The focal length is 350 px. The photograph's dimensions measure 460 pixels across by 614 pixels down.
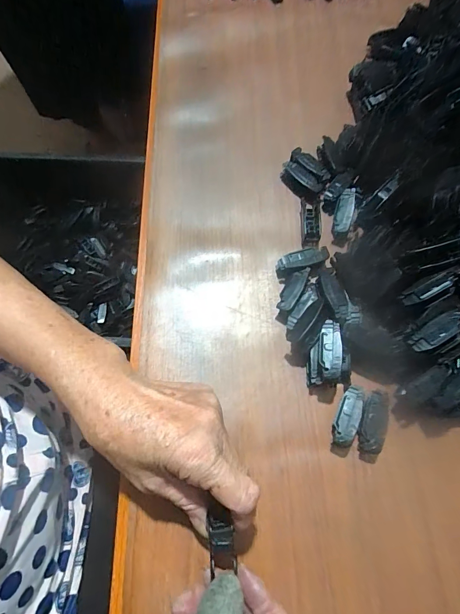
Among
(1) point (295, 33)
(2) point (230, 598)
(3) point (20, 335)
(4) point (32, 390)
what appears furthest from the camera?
(1) point (295, 33)

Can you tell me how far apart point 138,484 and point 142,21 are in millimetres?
894

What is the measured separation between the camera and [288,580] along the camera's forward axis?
25.0 cm

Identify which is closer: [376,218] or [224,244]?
[376,218]

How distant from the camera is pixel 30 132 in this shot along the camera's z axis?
4.531 feet

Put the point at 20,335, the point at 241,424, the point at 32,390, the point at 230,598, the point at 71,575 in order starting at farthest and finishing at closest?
1. the point at 32,390
2. the point at 71,575
3. the point at 241,424
4. the point at 20,335
5. the point at 230,598

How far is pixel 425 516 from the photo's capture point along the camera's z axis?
0.266 m

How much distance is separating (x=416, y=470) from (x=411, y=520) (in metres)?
0.037

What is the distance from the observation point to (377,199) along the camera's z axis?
0.308 m

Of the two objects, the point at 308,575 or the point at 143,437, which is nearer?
the point at 143,437

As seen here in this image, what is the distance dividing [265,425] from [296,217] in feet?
0.685

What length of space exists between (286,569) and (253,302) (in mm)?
208

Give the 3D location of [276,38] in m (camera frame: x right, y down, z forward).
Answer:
(0.062, -0.362, 0.469)

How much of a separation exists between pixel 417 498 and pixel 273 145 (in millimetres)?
370

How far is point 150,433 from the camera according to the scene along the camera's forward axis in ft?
0.680

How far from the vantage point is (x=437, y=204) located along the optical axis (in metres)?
0.291

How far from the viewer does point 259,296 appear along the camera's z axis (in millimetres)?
326

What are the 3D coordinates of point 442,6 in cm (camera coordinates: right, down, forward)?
(26.9, -38.0, 44.0)

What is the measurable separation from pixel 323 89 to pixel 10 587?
583mm

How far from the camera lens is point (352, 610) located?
9.71 inches

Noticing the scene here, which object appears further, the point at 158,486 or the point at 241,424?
the point at 241,424

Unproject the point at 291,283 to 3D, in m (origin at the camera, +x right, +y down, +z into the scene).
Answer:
(0.056, -0.022, 0.317)

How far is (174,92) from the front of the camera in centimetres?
42.0
